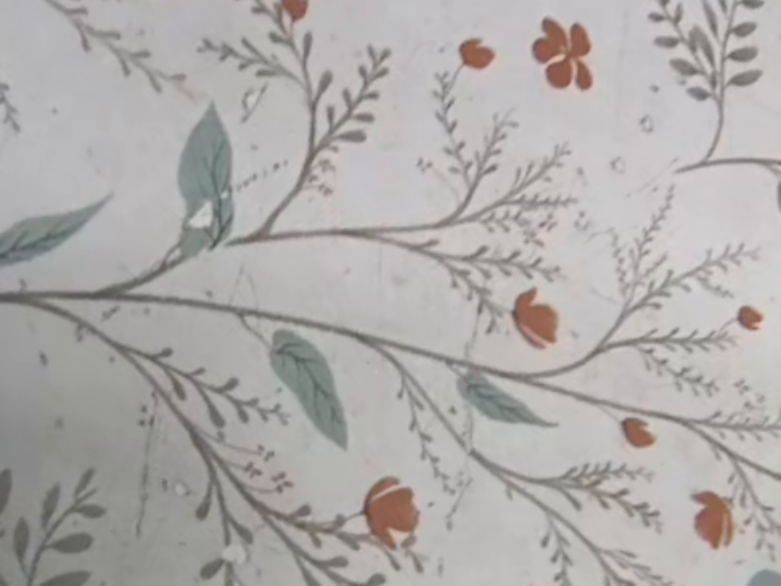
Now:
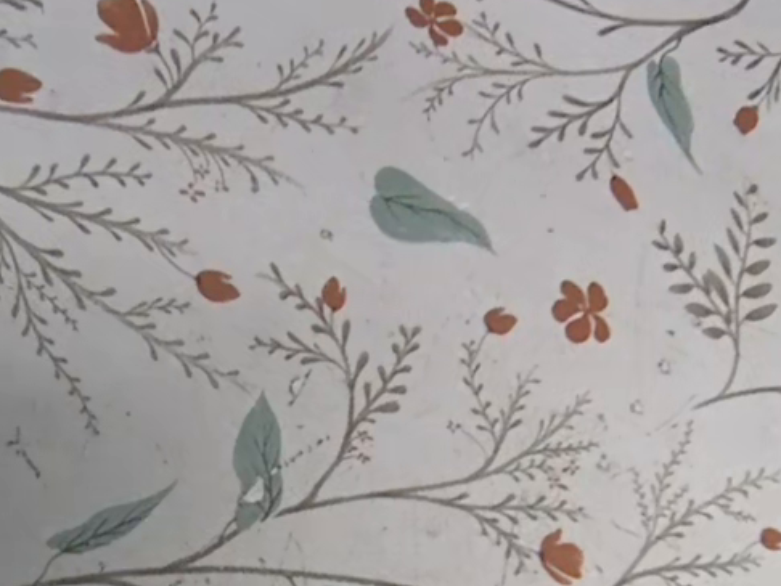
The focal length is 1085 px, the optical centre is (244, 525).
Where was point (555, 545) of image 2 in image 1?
[529, 304]
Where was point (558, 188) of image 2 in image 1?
out of view
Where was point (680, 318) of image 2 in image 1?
[664, 74]
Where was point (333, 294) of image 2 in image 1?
[293, 1]
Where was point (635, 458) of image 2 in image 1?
[615, 219]
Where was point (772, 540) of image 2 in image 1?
[749, 319]
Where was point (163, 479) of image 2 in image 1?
[96, 190]
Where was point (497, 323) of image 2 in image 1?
[473, 55]
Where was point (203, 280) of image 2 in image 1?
out of view
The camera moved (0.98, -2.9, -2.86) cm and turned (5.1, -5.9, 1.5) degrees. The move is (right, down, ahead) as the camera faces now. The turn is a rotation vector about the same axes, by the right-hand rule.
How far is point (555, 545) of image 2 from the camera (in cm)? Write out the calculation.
In image 1: (529, 304)
Lens distortion: small, but non-square pixels can throw off triangulation
Depth ~ 24.8 cm
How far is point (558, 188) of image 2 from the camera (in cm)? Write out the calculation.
In image 1: out of view, so can't triangulate
Depth ~ 27.6 cm
